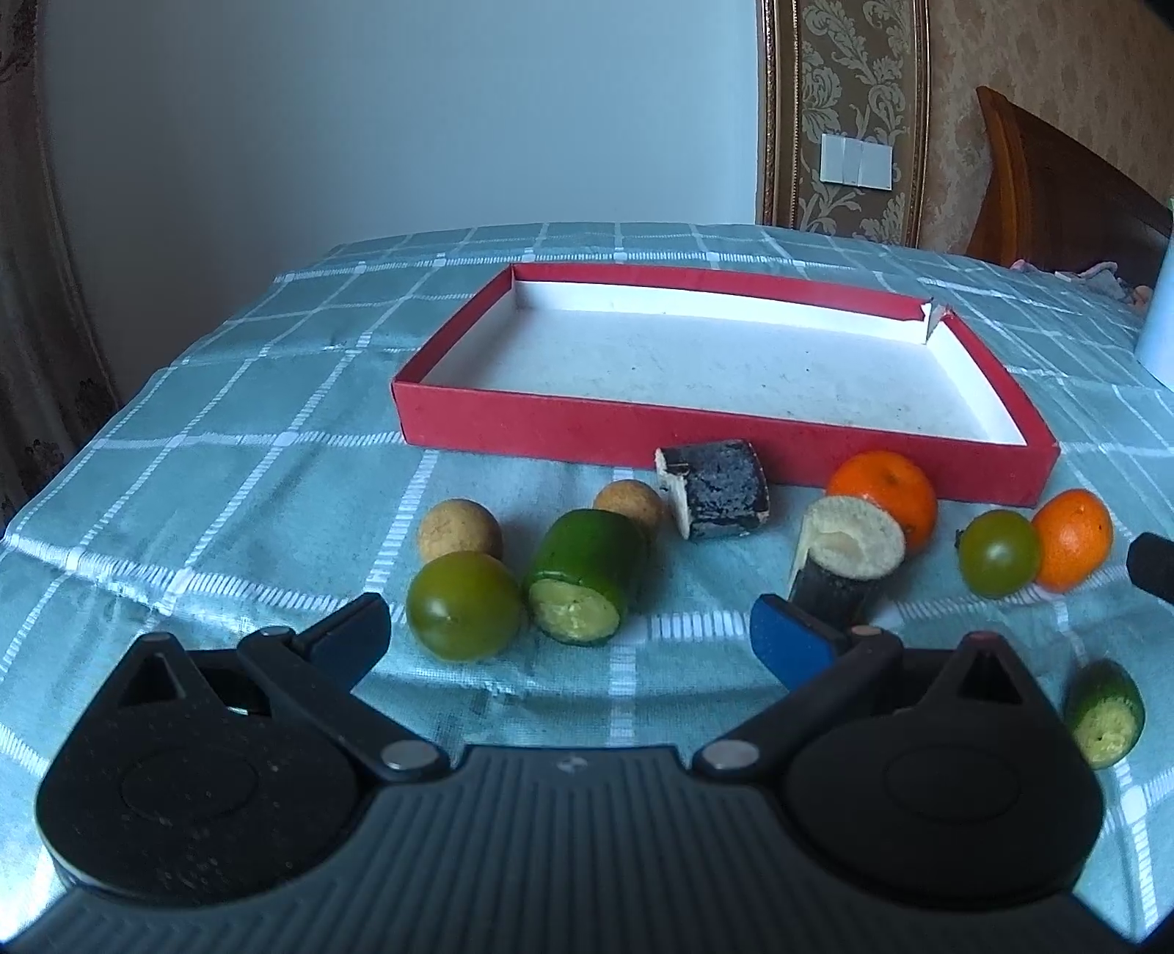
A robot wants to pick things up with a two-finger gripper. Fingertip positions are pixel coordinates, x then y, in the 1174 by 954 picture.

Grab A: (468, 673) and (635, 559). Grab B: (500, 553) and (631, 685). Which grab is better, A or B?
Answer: B

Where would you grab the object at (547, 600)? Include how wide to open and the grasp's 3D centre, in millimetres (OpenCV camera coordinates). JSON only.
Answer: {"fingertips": [[517, 553], [637, 663]], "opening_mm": 59, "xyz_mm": [0, 44, 168]}

